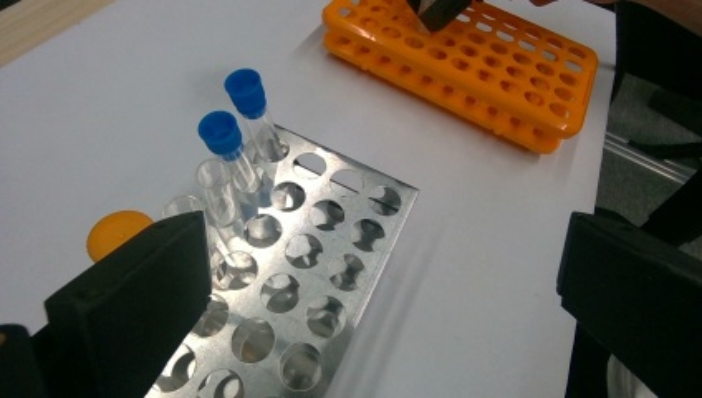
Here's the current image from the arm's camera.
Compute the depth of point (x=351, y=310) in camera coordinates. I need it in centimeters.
Approximately 16.7 cm
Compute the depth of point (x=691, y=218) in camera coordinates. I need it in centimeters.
Approximately 48.0 cm
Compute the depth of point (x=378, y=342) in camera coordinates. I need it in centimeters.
Approximately 23.2 cm
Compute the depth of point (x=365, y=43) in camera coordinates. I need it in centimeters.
Approximately 31.9 cm
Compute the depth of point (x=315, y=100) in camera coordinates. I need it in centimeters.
Approximately 32.9 cm
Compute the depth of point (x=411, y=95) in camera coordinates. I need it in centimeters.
Approximately 34.8 cm
